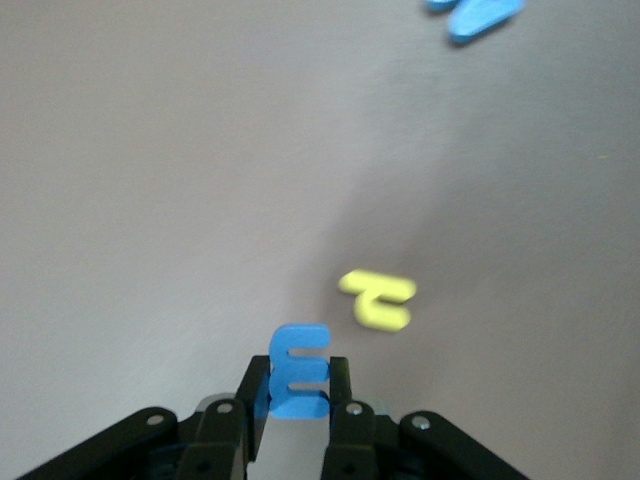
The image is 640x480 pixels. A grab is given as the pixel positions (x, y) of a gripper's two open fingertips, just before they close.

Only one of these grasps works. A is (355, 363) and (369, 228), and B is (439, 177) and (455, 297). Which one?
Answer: A

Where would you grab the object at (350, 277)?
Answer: [[365, 342], [384, 253]]

